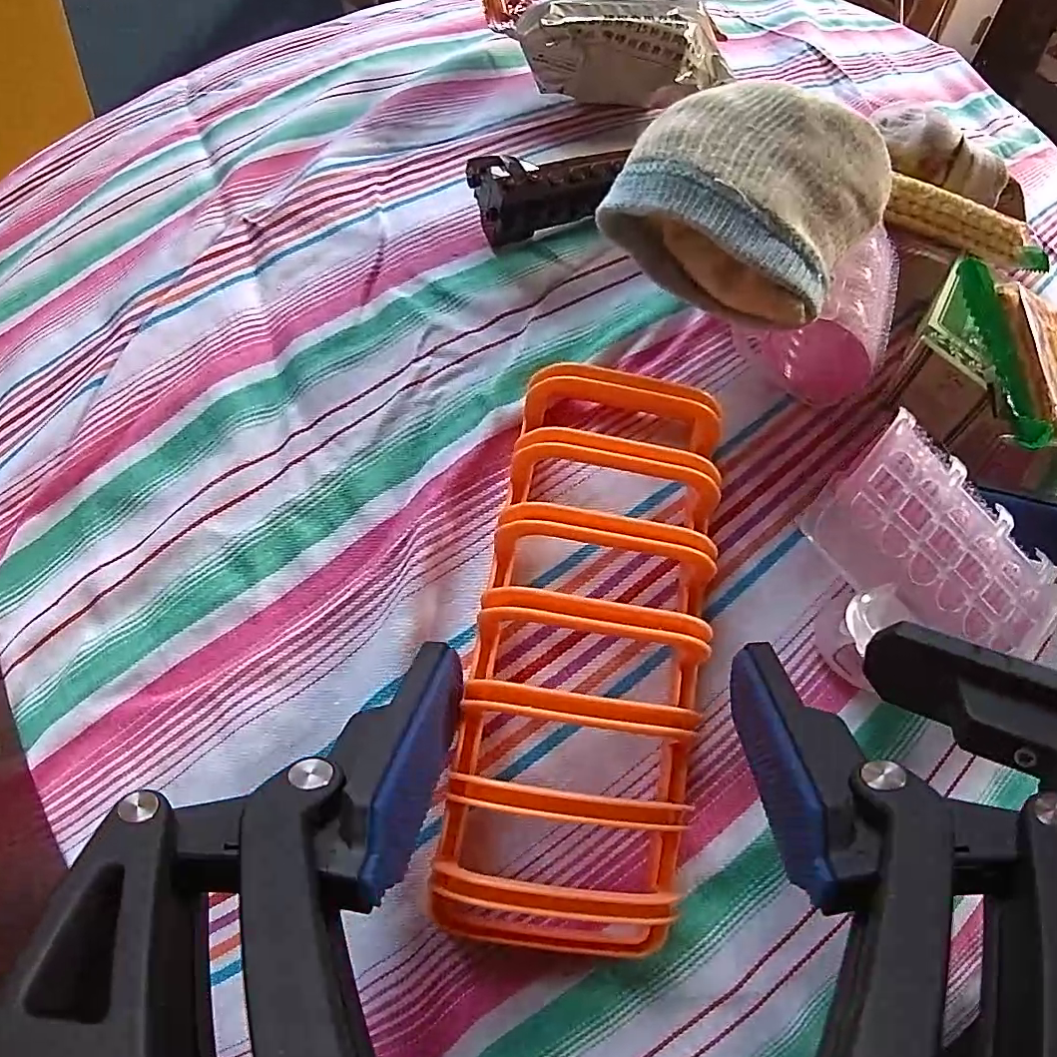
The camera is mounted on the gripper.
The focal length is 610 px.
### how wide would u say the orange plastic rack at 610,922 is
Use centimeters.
4.6

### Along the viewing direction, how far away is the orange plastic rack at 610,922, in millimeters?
96

